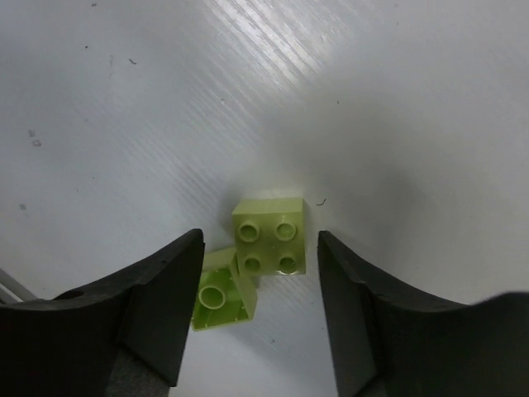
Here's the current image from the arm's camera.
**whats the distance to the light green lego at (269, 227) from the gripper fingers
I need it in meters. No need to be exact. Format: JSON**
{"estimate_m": 0.01}

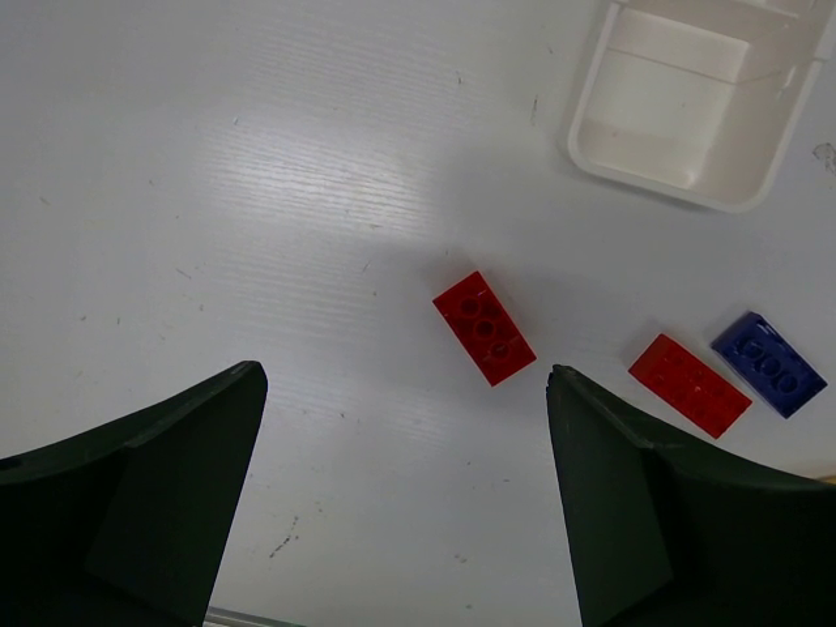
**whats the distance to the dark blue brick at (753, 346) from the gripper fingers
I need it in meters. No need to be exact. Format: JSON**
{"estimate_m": 0.26}

